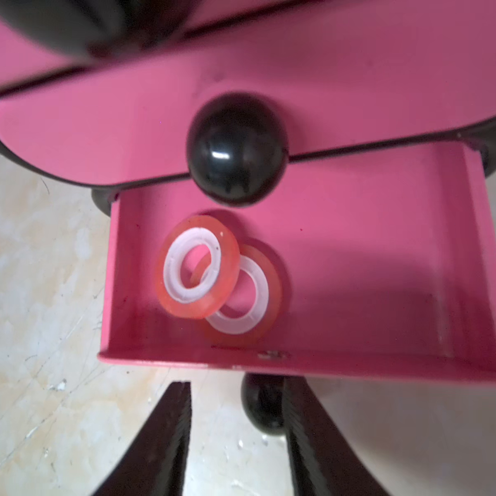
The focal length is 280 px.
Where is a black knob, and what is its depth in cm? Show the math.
Pixel: (237, 143)
Endpoints: (202, 108), (270, 191)
Span in pixels = √((270 − 202)² + (191 − 108)²) = 107 px
Actual span ≈ 2.9 cm
Distance = focal length × actual span ÷ span in pixels = 280 × 2.9 ÷ 107 = 7.6 cm
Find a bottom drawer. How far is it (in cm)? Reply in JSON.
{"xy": [372, 228], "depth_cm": 14.4}
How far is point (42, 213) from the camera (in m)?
0.24
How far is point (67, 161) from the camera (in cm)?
11.1
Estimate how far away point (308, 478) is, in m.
0.07
